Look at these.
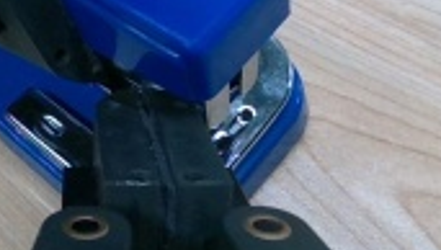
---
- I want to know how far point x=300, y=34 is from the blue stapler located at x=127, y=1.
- roughly 8 cm
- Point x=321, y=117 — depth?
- roughly 14 cm
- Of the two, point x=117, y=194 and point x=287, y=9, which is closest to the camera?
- point x=117, y=194
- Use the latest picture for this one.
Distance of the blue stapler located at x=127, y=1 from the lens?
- roughly 8 cm
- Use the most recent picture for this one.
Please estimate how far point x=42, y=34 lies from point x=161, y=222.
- roughly 4 cm
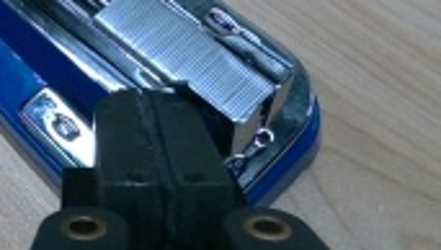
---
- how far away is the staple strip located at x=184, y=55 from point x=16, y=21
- roughly 5 cm
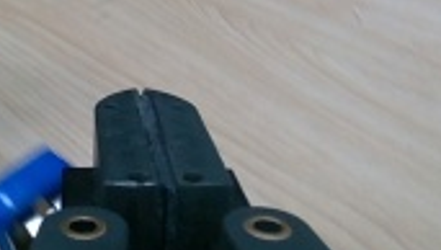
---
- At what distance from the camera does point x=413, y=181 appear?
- roughly 31 cm
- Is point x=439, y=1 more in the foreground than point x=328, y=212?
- no
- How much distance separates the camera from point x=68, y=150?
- roughly 32 cm
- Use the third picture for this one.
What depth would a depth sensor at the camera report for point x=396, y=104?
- roughly 35 cm
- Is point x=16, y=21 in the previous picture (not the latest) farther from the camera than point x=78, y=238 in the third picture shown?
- yes
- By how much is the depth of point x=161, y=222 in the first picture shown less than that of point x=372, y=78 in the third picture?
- 30 cm
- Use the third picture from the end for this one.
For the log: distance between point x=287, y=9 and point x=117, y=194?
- roughly 4 cm
